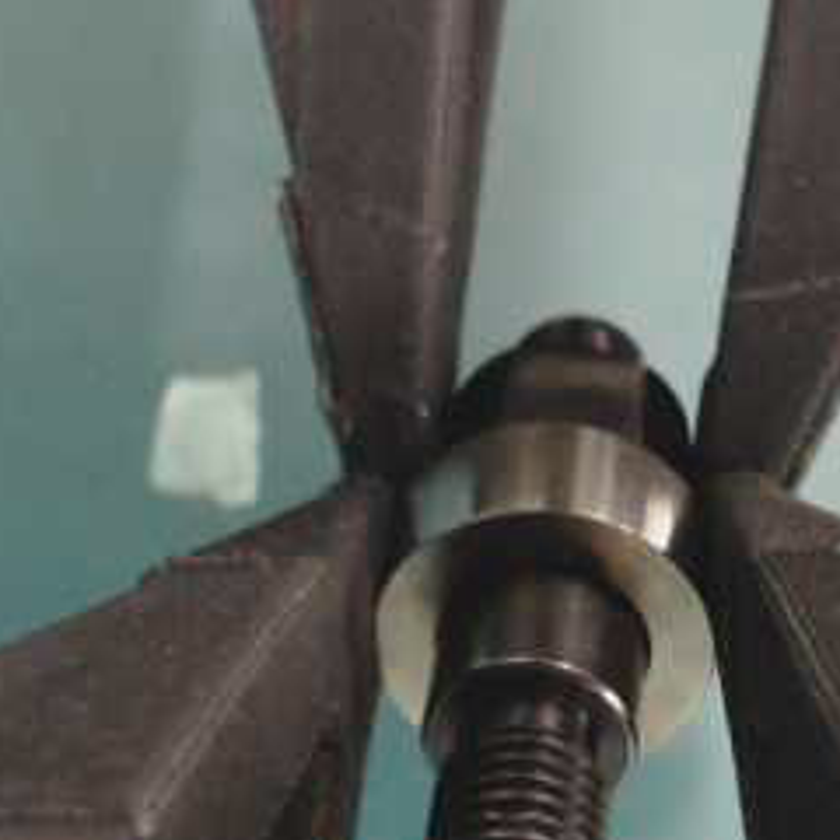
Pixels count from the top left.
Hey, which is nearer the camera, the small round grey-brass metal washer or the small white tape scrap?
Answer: the small round grey-brass metal washer
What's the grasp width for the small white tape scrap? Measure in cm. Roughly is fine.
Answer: 1 cm
